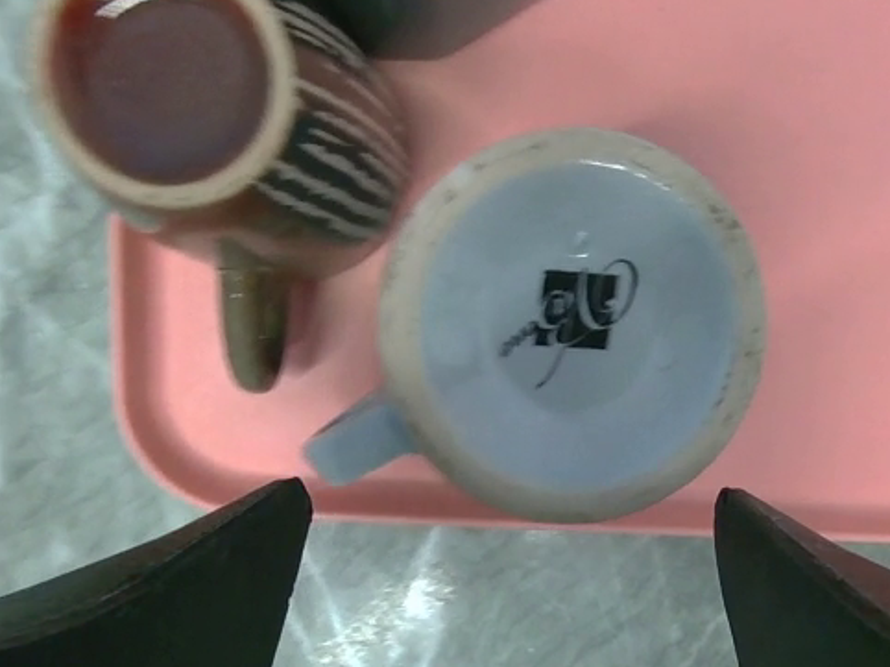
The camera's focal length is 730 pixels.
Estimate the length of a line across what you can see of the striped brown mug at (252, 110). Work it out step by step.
Actual size: about 5.4 cm
Opposite edges: (121, 211), (346, 39)
Apparent size = sqrt((346 - 121)^2 + (211 - 39)^2) = 283 px
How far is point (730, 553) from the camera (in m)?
0.14
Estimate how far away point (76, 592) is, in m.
0.09
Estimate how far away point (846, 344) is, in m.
0.23
